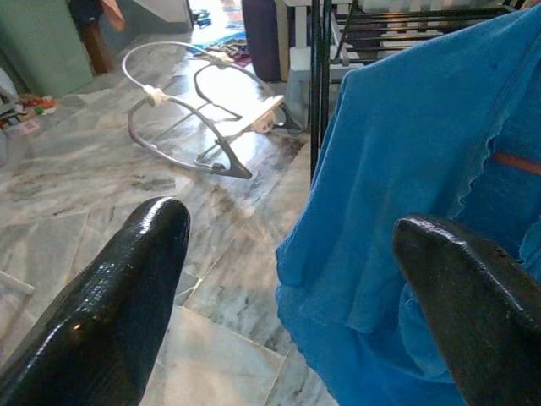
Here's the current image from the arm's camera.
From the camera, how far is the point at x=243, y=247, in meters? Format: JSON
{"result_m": 1.051}
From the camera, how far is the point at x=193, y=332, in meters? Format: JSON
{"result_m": 0.865}
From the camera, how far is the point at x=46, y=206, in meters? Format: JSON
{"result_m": 1.240}
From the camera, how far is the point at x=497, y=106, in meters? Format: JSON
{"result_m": 0.213}
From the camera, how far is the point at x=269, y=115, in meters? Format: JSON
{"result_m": 1.301}
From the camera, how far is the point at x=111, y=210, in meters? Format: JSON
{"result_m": 1.207}
